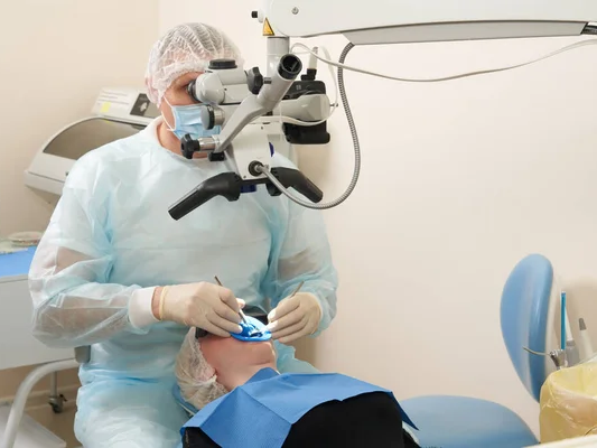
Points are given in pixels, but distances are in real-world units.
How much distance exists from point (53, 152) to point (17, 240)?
32cm

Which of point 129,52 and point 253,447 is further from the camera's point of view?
point 129,52

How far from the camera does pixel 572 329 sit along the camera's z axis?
6.11ft

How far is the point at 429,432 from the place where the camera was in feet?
5.68

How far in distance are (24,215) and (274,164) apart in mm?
1464

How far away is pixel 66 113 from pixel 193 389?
166cm

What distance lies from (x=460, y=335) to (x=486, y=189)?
0.39 meters

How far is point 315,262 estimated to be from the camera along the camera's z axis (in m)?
1.92

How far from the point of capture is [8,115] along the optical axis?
287cm

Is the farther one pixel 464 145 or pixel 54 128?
pixel 54 128

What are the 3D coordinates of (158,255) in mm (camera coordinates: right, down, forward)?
(-289, 66, 1747)

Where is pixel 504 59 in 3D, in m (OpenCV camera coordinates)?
(0.47, -0.37, 1.94)

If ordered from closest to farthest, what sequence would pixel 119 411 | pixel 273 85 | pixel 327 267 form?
pixel 273 85
pixel 119 411
pixel 327 267

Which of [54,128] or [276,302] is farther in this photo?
[54,128]

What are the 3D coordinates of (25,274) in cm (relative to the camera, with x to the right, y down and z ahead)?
(-75, 14, 233)

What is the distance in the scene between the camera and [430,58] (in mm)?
2104

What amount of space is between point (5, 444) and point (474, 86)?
158cm

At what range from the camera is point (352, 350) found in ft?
8.17

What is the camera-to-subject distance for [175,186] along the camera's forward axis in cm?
178

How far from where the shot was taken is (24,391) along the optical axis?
2354mm

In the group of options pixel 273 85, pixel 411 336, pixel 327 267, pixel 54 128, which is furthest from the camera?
pixel 54 128

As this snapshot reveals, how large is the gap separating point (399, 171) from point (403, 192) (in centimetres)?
5

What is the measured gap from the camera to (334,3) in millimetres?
1064
